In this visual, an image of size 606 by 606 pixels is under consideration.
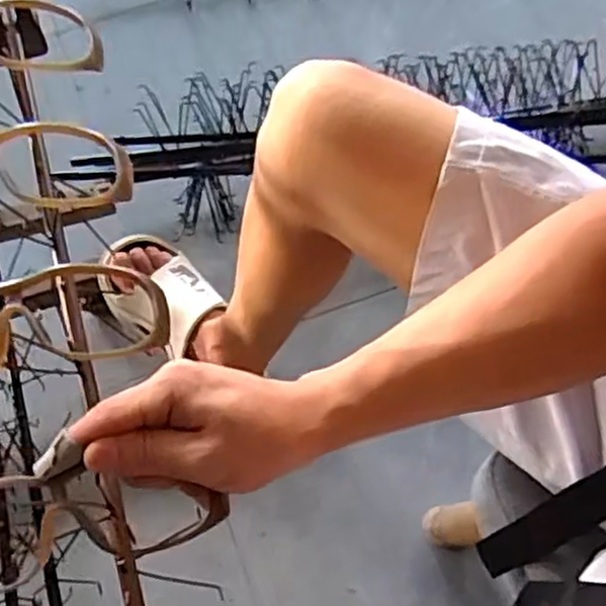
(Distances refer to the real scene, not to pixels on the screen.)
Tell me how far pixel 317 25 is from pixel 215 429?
84.0 centimetres

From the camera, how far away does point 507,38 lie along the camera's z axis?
106.0 cm

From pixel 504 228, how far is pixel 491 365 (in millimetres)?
123

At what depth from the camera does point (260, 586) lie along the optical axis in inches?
29.14

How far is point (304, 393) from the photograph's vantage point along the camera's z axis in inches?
13.81

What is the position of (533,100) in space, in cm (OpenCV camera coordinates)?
(27.9, -23.9, 94.6)

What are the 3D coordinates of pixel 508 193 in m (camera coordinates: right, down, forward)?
(0.125, -0.064, 0.467)

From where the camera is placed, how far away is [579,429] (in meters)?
0.475

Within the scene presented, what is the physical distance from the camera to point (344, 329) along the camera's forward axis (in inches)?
36.05

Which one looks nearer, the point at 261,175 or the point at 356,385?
the point at 356,385

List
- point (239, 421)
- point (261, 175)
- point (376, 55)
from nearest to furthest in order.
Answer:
point (239, 421)
point (261, 175)
point (376, 55)

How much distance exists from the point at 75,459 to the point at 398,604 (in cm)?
53.3

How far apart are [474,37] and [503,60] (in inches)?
6.45

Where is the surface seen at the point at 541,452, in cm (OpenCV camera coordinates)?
(16.1, 10.3, 49.0)

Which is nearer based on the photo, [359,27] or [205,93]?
[205,93]

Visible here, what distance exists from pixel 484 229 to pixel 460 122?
6.7cm

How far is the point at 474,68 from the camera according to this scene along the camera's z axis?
91.9 centimetres

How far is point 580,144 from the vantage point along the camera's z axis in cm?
94.5

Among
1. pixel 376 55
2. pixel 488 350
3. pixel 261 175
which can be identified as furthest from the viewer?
pixel 376 55

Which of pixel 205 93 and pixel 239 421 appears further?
pixel 205 93

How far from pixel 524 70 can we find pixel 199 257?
0.445m

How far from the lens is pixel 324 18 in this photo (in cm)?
104.9

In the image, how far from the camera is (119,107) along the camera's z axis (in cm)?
102.3
